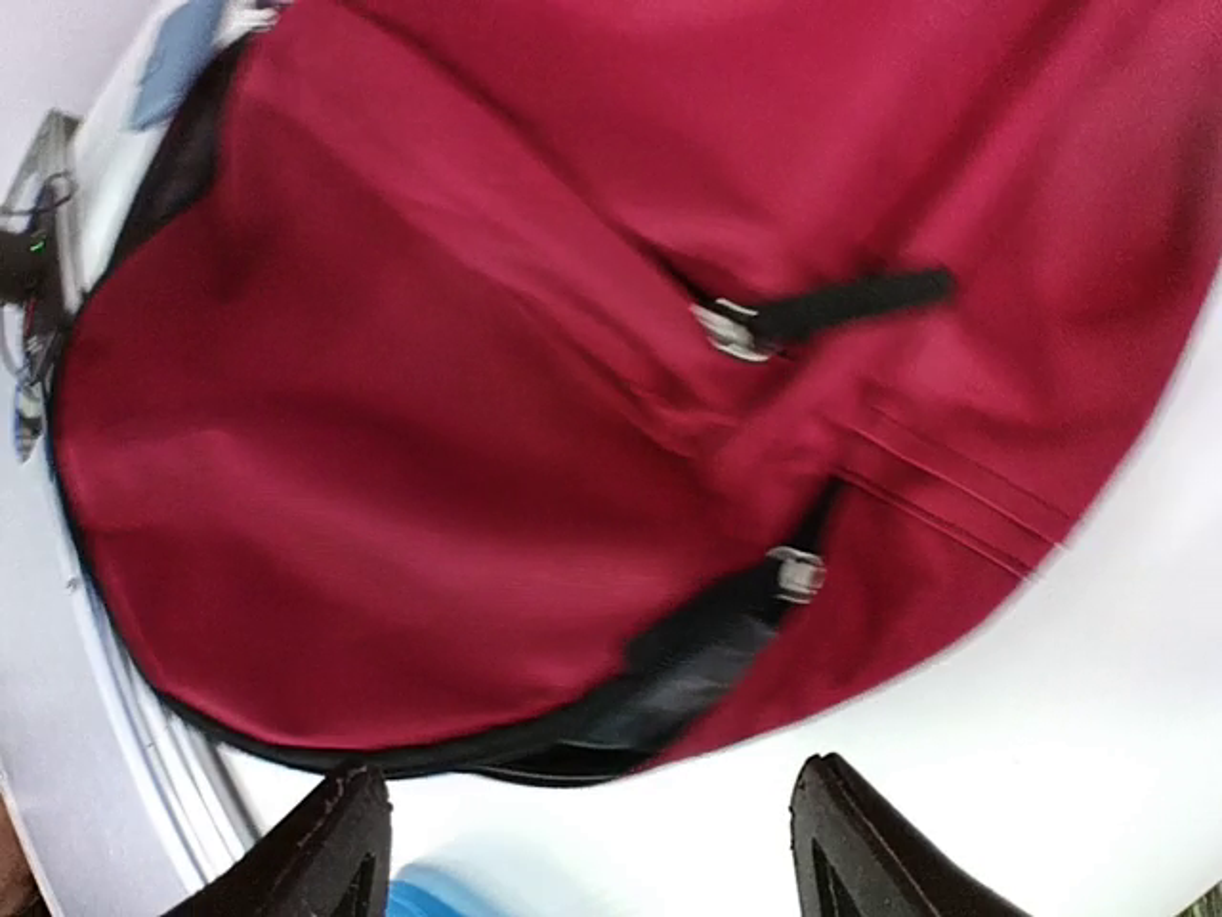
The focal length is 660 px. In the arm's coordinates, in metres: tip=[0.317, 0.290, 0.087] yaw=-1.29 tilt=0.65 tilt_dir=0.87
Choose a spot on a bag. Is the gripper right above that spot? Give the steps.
Bag: pixel (478, 383)
Going straight down, the gripper lands at: (703, 692)
Error right in the image ~ -0.069 m
Error up in the image ~ 0.080 m
Image right, in the arm's axes = (cos(yaw), sin(yaw)) = (cos(-1.29), sin(-1.29)) = (0.277, -0.961)
Image up, in the arm's axes = (-sin(yaw), cos(yaw)) = (0.961, 0.277)
Move = error right * image right + error up * image up = -0.069 * (0.277, -0.961) + 0.080 * (0.961, 0.277) = (0.058, 0.088) m
Target = tip + move = (0.317, 0.290) + (0.058, 0.088) = (0.375, 0.378) m
Distance to move = sqrt(0.058**2 + 0.088**2) = 0.105 m
Lined up (within 0.02 m)? 0.105 >= 0.02, so no
